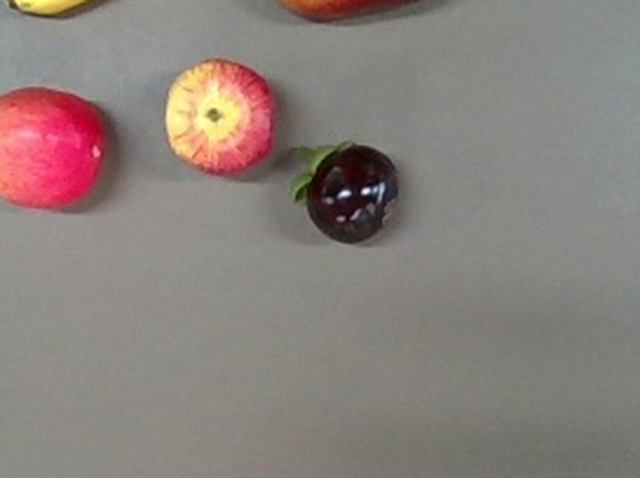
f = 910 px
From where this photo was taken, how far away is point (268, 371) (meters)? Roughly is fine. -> Roughly 0.62 m from the viewpoint.
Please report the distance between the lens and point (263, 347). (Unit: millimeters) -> Its depth is about 621 mm.
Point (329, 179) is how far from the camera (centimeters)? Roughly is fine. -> It's roughly 57 cm from the lens.
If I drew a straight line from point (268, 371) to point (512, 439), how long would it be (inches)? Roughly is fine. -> Approximately 7 in.
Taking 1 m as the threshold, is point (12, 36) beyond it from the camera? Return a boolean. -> false
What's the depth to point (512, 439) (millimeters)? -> About 632 mm.
